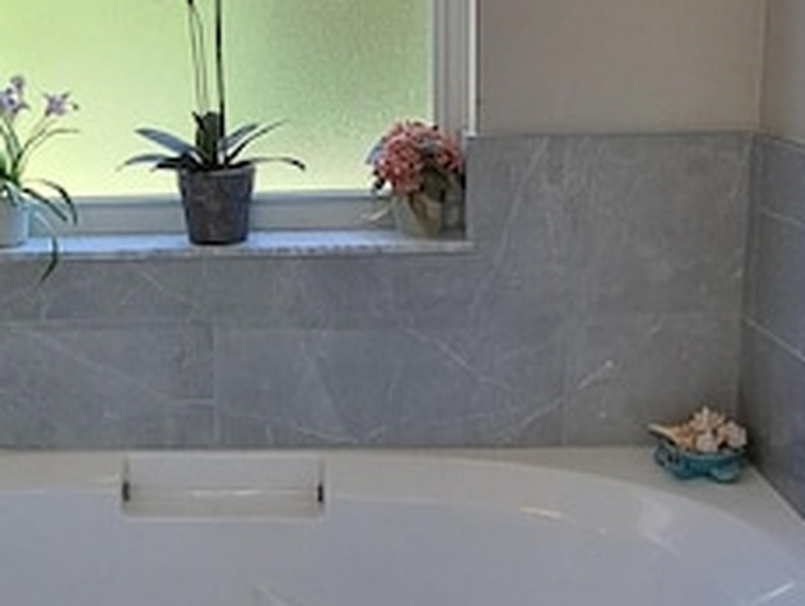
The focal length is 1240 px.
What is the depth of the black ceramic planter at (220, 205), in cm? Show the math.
Edges: (217, 166), (217, 248)
Physical size ≈ 14.6 cm
Size in pixels = 248 - 166 = 82 px
Distance = focal length * physical size / size in pixels = 1240 * 14.6 / 82 = 220.8 cm
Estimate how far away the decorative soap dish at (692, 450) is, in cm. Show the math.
Edges: (652, 445), (748, 445)
Physical size ≈ 16.2 cm
Size in pixels = 748 - 652 = 96 px
Distance = focal length * physical size / size in pixels = 1240 * 16.2 / 96 = 209.2 cm
